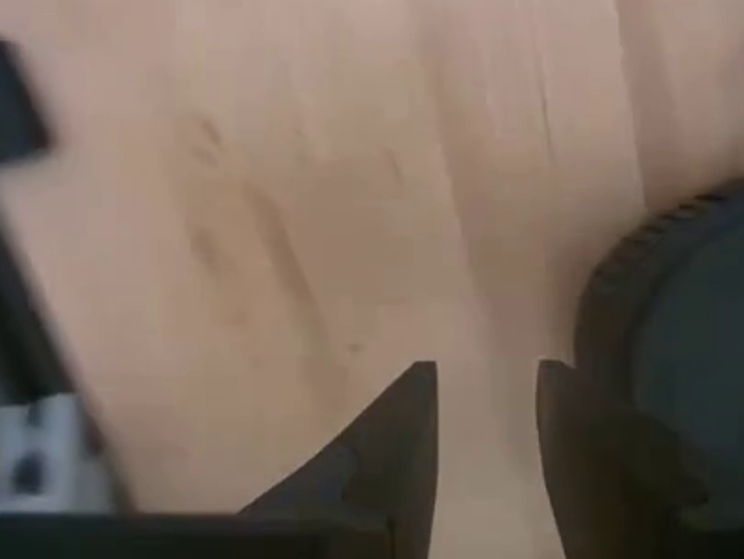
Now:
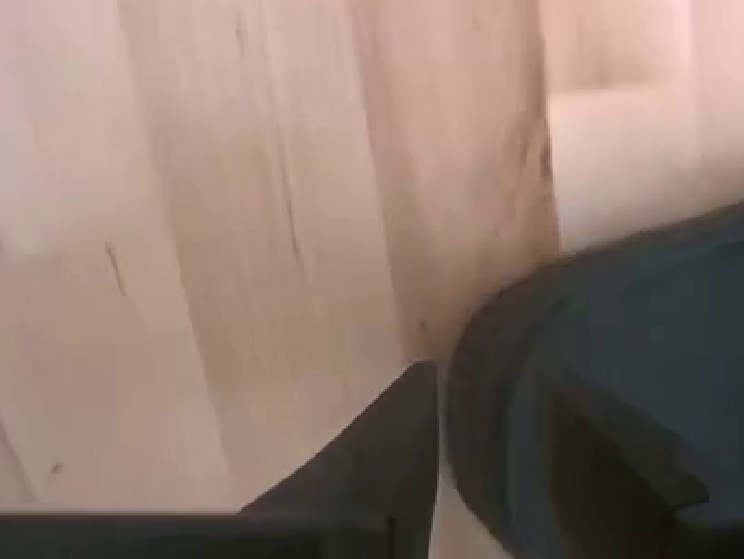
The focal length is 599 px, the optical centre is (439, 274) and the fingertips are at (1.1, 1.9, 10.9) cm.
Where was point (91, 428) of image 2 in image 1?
[382, 314]
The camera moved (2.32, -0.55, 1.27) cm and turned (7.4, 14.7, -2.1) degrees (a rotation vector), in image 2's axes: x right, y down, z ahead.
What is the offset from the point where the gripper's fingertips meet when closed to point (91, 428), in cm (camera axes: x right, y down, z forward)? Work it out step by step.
In image 1: (382, 314)
Lens distortion: small
With the camera's turn undone = (382, 314) rotated by (-7.4, -14.7, 2.1) degrees = (214, 393)
Parallax in x = 214 − 91 = 123 px
Pixels from centre = 214 − 439 = -225 px
Depth = (focal length × move right − pixels from centre × move ahead) / parallax = (599 × 2.32 − (-225) × 1.27) / 123 = (1389.68 − (-285.75)) / 123 = 1675.43 / 123 = 13.6 cm
Right of the camera = (x − centre x) × depth / focal length = (91 − 439) × 13.6 / 599 = -7.9 cm
Down from the camera = (y − centre y) × depth / focal length = (428 − 274) × 13.6 / 599 = 3.5 cm
From the fingertips = (right, down, depth) − fingertips = (-7.9, 3.5, 13.6) − (1.1, 1.9, 10.9) = (-9.0, 1.6, 2.7) cm
Would the fingertips close on that exact spot? no
